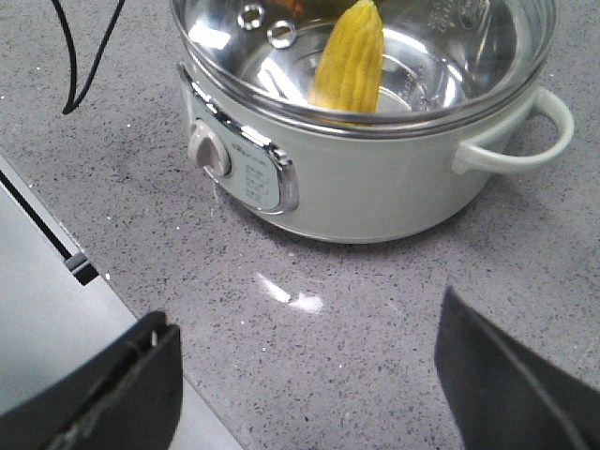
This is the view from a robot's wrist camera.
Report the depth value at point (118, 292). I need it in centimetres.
33.3 cm

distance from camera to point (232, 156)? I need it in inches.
11.1 in

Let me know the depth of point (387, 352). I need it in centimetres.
31.2 cm

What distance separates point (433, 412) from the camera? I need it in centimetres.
29.2 cm

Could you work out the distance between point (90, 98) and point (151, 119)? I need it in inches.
2.6 in

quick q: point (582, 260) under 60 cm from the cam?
Yes

